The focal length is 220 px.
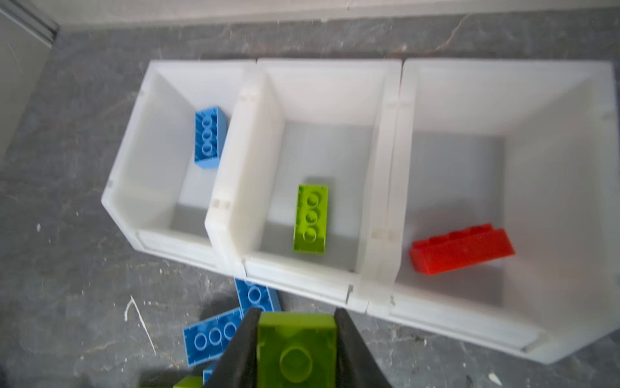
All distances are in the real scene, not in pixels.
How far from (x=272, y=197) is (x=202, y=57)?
0.233m

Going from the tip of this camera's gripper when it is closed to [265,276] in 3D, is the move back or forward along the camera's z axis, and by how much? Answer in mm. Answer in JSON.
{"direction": "forward", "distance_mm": 95}

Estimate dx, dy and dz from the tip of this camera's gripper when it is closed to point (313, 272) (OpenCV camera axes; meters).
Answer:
(0.015, 0.009, 0.082)

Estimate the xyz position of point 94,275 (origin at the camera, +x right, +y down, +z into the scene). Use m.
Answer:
(-0.259, 0.098, 0.277)

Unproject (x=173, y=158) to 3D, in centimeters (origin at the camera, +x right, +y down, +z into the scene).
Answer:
(-14.3, -3.9, 25.4)

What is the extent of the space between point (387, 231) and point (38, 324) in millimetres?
439

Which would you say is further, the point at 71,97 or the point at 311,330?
the point at 71,97

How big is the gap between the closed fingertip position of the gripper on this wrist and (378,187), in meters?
0.094

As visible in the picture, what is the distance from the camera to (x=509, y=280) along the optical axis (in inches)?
6.95

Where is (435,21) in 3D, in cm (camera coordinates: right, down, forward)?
(16.2, -18.6, 25.1)

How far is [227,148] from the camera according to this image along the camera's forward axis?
0.179 m

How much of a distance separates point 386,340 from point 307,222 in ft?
0.396

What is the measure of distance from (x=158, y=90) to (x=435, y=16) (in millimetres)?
320

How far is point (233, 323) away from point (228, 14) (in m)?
0.397

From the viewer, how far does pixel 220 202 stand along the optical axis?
16.8 cm

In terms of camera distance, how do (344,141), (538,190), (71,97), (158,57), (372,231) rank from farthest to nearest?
(71,97)
(158,57)
(344,141)
(538,190)
(372,231)

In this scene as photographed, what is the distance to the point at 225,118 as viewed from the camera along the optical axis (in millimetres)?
269

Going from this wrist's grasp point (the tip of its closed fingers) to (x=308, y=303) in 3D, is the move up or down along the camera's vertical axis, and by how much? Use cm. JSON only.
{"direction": "down", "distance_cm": 5.0}

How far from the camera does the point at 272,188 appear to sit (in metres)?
0.236

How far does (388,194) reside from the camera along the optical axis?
14.3 centimetres

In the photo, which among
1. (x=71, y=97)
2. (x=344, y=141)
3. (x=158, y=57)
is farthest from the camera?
(x=71, y=97)

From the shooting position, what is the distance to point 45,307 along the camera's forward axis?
284 mm

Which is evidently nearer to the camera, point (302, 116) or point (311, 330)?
point (311, 330)

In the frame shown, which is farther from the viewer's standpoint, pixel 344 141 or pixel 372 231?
pixel 344 141

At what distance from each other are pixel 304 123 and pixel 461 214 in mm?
178

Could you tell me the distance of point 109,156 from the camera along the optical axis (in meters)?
0.316

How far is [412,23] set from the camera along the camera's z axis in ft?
0.841
